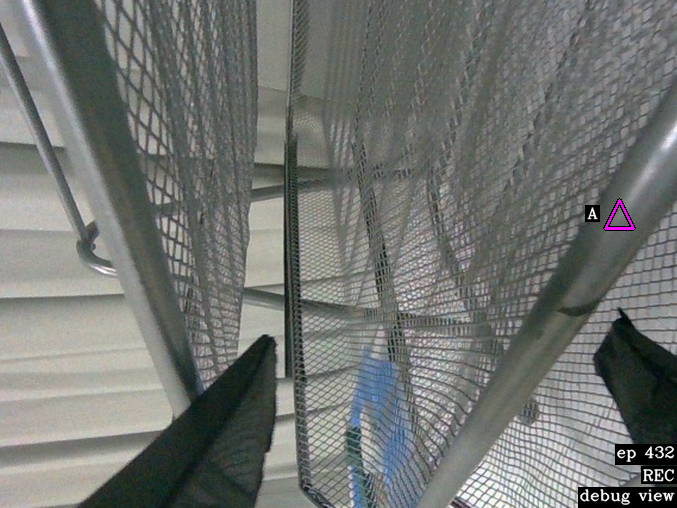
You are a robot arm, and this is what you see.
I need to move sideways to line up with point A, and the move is 2.6 cm to the right.
